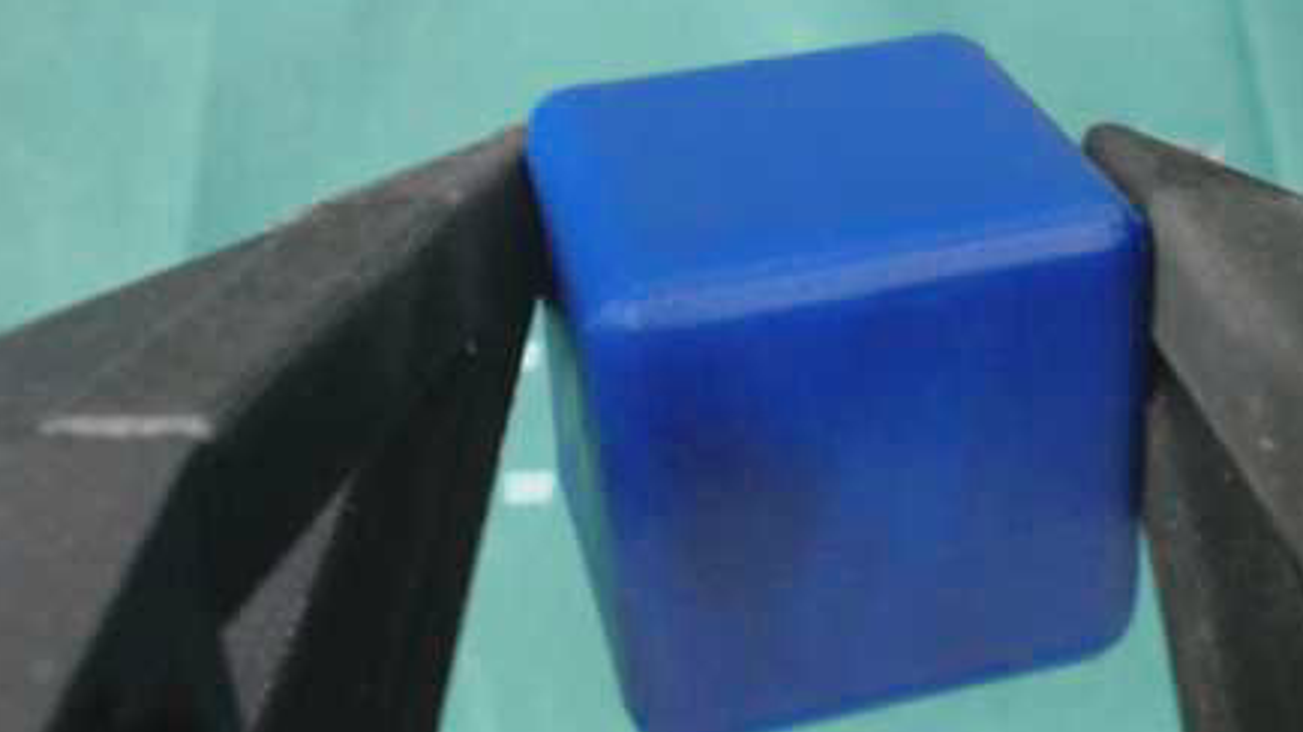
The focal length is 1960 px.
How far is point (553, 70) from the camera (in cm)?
42.9
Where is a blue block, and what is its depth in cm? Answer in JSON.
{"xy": [857, 283], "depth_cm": 12.5}
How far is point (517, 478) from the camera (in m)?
0.39
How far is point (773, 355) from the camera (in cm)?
12.5
